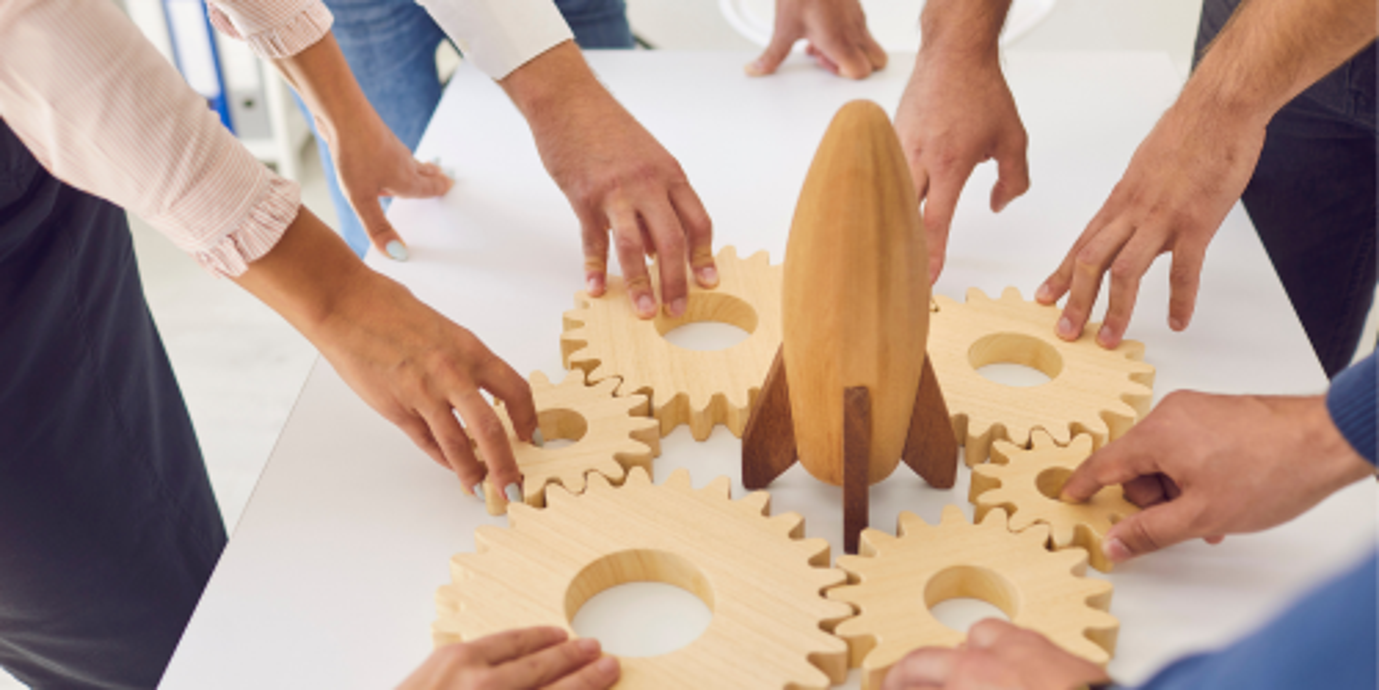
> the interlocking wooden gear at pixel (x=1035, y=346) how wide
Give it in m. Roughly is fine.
Approximately 0.14 meters.
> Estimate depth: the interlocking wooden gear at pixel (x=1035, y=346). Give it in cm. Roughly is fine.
Roughly 91 centimeters.
